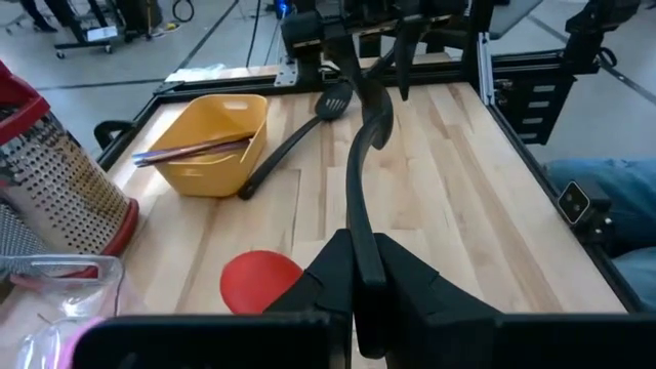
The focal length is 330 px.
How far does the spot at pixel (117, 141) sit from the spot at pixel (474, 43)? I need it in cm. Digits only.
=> 76.5
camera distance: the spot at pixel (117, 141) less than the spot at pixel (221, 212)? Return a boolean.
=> False
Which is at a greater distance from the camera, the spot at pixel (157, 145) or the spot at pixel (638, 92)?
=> spot at pixel (638, 92)
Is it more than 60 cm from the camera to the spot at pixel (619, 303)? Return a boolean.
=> False
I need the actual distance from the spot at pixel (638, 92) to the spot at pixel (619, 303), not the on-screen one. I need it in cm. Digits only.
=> 259.1
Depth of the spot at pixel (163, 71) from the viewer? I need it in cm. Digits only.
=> 289.3
